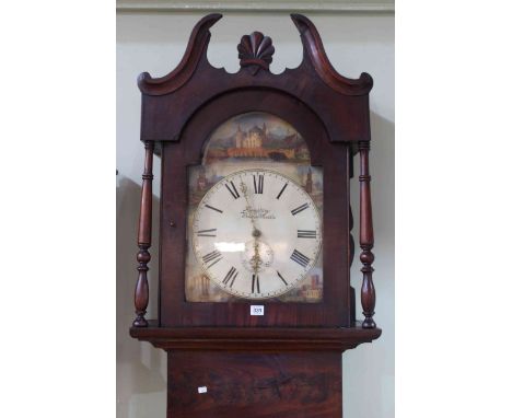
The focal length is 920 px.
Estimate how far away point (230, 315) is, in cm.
231.2
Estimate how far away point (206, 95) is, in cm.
236.1
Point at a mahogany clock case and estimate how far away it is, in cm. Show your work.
Pixel: (326, 143)
Opposite edges: (254, 32), (260, 325)
Size in pixels = sqrt((260 - 254)**2 + (325 - 32)**2) = 293 px
Actual size ~ 74.8 cm
Depth = focal length * actual size / size in pixels = 920 * 74.8 / 293 = 234.9 cm
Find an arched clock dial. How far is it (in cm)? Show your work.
Pixel: (256, 233)
Opposite edges: (195, 254), (317, 212)
Size in pixels = sqrt((317 - 195)**2 + (254 - 212)**2) = 129 px
Actual size ~ 32.8 cm
Depth = focal length * actual size / size in pixels = 920 * 32.8 / 129 = 233.9 cm
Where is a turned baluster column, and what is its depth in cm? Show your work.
Pixel: (365, 240)
Opposite edges: (363, 141), (368, 327)
Size in pixels = sqrt((368 - 363)**2 + (327 - 141)**2) = 186 px
Actual size ~ 46.7 cm
Depth = focal length * actual size / size in pixels = 920 * 46.7 / 186 = 231.0 cm
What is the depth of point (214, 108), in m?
2.37
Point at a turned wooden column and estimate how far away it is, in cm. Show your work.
Pixel: (144, 237)
Opposite edges: (140, 325), (149, 141)
Size in pixels = sqrt((149 - 140)**2 + (325 - 141)**2) = 184 px
Actual size ~ 46.5 cm
Depth = focal length * actual size / size in pixels = 920 * 46.5 / 184 = 232.5 cm
